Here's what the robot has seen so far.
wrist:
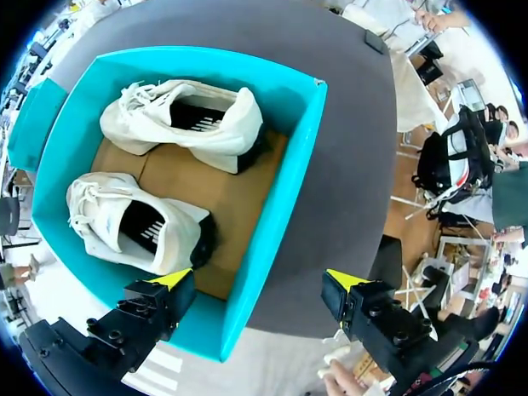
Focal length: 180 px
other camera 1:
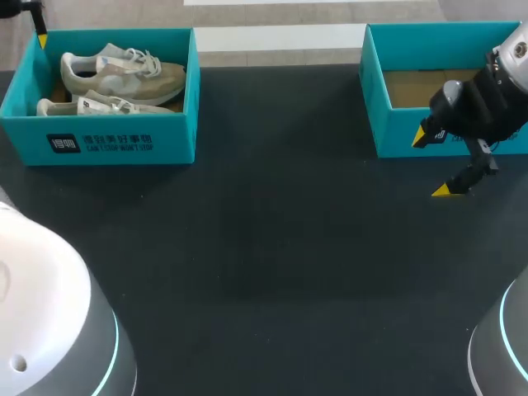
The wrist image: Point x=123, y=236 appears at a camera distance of 19.0 centimetres.
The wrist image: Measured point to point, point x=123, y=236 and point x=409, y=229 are 172.4 centimetres apart.
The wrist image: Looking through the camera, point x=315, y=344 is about 26.3 centimetres away.
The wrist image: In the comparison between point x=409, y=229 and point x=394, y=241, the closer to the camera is point x=394, y=241.
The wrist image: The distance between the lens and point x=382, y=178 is 30.4 centimetres.
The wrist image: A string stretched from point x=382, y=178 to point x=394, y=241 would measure 52.7 centimetres.
